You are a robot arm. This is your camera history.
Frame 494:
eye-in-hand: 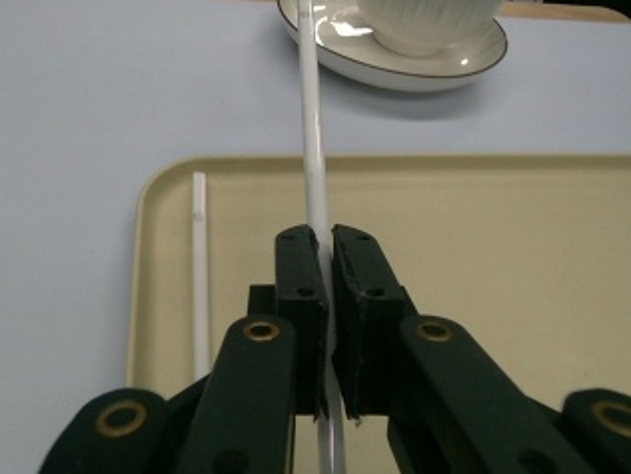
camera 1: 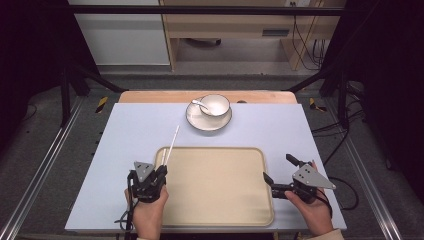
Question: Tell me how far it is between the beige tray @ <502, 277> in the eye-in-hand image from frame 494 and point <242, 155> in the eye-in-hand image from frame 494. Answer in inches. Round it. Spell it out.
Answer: Six inches.

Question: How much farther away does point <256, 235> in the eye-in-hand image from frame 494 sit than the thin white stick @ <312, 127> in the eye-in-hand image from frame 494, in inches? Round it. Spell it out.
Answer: Three inches.

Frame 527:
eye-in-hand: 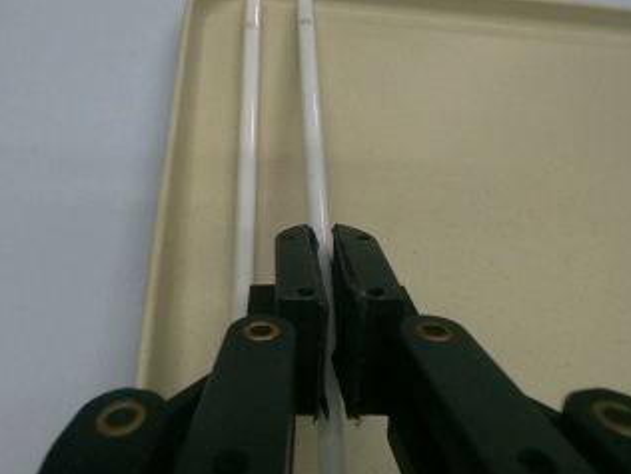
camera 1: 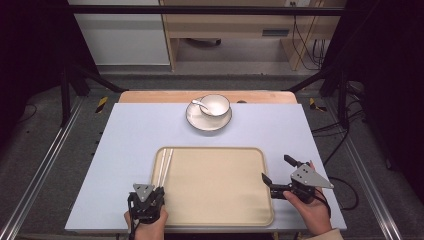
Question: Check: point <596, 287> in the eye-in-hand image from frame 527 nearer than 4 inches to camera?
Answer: No.

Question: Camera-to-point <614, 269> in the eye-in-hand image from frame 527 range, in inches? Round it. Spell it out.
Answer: Six inches.

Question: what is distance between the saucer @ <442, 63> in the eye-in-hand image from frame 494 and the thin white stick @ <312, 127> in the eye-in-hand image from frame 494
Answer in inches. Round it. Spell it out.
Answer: Ten inches.

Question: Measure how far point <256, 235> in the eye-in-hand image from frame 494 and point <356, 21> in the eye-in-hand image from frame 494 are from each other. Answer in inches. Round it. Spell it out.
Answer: Ten inches.

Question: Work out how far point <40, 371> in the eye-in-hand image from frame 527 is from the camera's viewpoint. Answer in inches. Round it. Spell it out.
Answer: Four inches.

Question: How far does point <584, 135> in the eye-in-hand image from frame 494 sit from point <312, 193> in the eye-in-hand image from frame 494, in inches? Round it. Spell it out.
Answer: Twelve inches.

